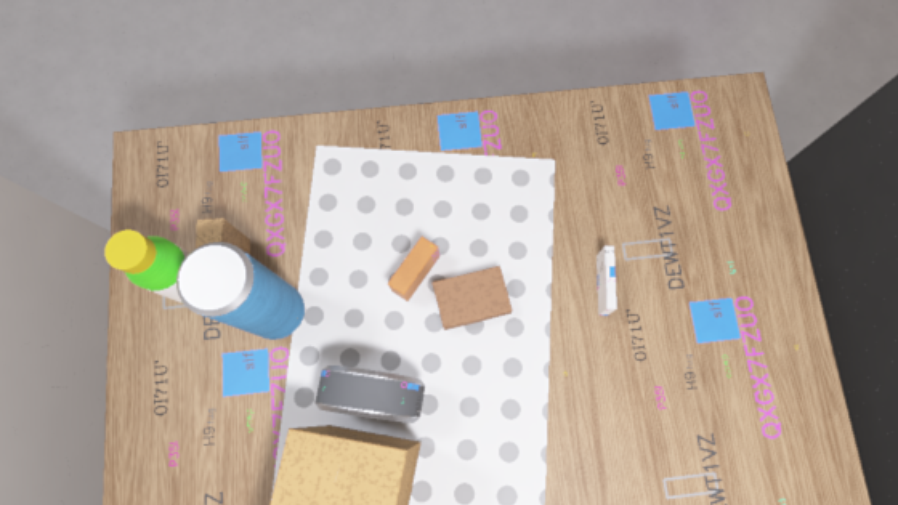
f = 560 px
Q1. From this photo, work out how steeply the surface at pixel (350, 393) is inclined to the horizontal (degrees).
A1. 12

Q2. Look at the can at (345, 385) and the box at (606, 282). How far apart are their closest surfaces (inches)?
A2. 6.7

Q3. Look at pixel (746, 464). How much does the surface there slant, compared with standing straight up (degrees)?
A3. 90

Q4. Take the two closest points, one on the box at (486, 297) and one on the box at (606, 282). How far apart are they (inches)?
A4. 3.2

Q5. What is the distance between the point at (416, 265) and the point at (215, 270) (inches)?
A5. 6.5

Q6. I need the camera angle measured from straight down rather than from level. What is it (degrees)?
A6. 16

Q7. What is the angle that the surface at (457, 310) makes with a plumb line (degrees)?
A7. 90

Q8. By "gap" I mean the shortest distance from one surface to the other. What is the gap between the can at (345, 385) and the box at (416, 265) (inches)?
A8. 2.7

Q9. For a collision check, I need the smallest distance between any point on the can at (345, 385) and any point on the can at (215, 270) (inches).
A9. 2.1

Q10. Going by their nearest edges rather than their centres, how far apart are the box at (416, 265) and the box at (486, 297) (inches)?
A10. 0.4

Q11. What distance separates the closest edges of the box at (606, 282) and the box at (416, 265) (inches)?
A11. 5.8

